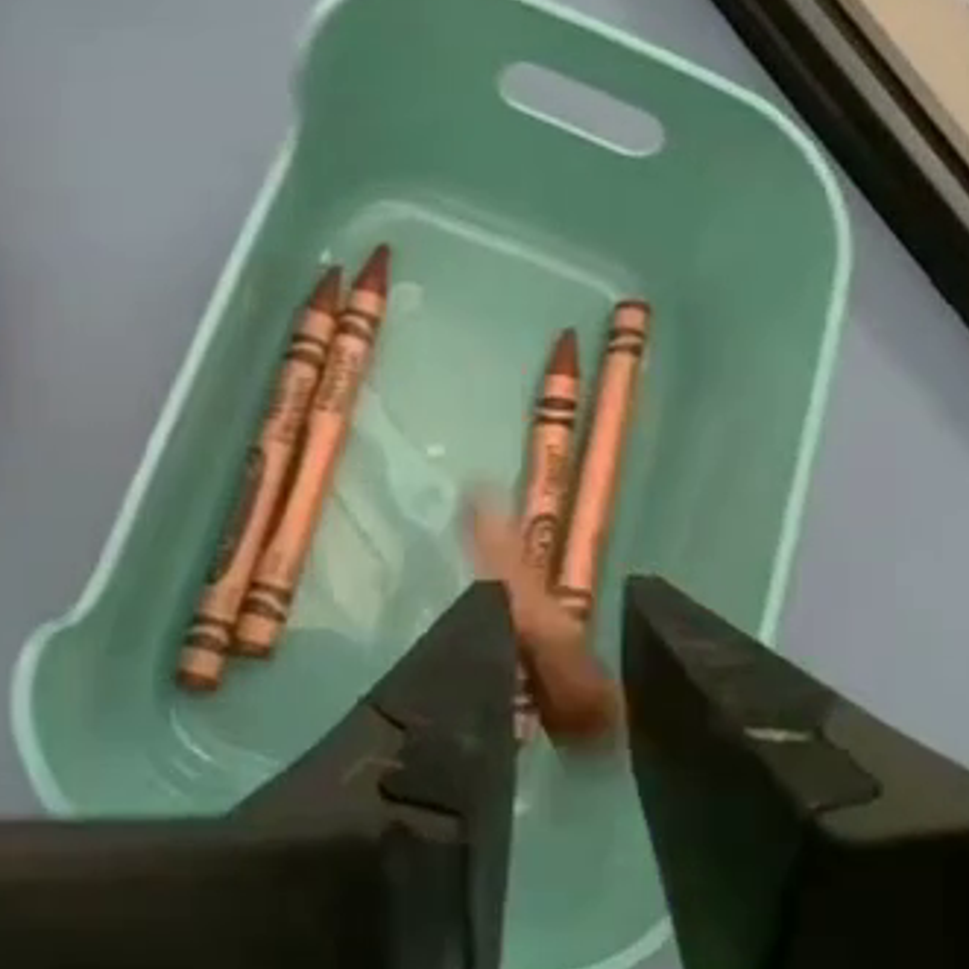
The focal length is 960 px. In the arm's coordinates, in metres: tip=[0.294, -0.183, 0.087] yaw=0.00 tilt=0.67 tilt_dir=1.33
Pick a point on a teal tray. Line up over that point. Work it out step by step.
Teal tray: pixel (768, 247)
Going straight down, the gripper lands at: (441, 690)
Offset right in the picture ~ 0.055 m
Offset up in the picture ~ 0.082 m
Picture right, in the arm's axes = (cos(yaw), sin(yaw)) = (cos(0.00), sin(0.00)) = (1.000, 0.000)
Picture up, in the arm's axes = (-sin(yaw), cos(yaw)) = (0.000, 1.000)
Move = offset right * picture right + offset up * picture up = 0.055 * (1.000, 0.000) + 0.082 * (0.000, 1.000) = (0.055, 0.082) m
Target = tip + move = (0.294, -0.183) + (0.055, 0.082) = (0.349, -0.101) m
Distance to move = sqrt(0.055**2 + 0.082**2) = 0.099 m
Lined up before moving (within 0.02 m)? 0.099 >= 0.02, so no
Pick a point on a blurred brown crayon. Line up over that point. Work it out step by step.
Blurred brown crayon: pixel (534, 613)
Going straight down, the gripper lands at: (441, 690)
Offset right in the picture ~ 0.017 m
Offset up in the picture ~ 0.015 m
Picture right, in the arm's axes = (cos(yaw), sin(yaw)) = (cos(0.00), sin(0.00)) = (1.000, 0.000)
Picture up, in the arm's axes = (-sin(yaw), cos(yaw)) = (0.000, 1.000)
Move = offset right * picture right + offset up * picture up = 0.017 * (1.000, 0.000) + 0.015 * (0.000, 1.000) = (0.017, 0.015) m
Target = tip + move = (0.294, -0.183) + (0.017, 0.015) = (0.311, -0.168) m
Distance to move = sqrt(0.017**2 + 0.015**2) = 0.023 m
Lined up before moving (within 0.02 m)? 0.023 >= 0.02, so no
